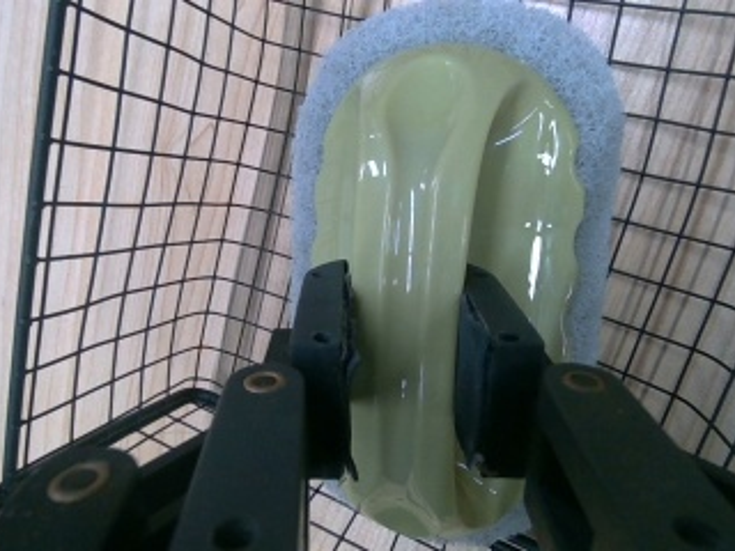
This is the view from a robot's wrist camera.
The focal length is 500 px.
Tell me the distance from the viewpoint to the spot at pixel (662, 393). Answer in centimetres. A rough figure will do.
Looks like 14 cm.

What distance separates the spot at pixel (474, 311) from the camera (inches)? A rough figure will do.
It's about 3 in away.

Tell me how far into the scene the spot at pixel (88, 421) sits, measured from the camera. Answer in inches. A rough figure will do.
The depth is 8 in.

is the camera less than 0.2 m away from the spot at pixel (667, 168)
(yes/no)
Yes.

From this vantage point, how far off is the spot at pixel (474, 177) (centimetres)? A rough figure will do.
Maybe 9 cm.

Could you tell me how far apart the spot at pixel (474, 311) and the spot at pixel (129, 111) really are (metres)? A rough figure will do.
It's about 0.16 m.

